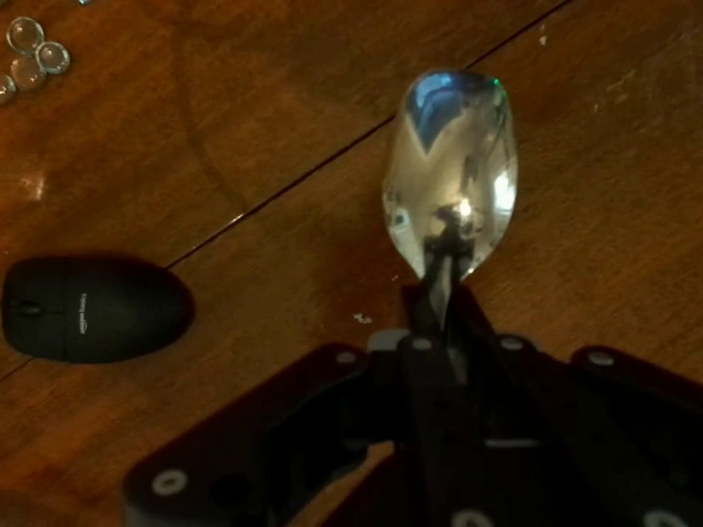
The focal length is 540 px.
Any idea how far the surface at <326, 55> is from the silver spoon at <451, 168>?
19.3 cm.
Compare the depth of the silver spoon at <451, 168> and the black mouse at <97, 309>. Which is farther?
The black mouse.
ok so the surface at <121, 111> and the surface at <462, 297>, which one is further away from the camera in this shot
The surface at <121, 111>.
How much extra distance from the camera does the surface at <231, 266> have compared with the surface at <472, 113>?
16.5 cm.
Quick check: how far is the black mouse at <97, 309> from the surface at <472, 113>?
22.8 cm.
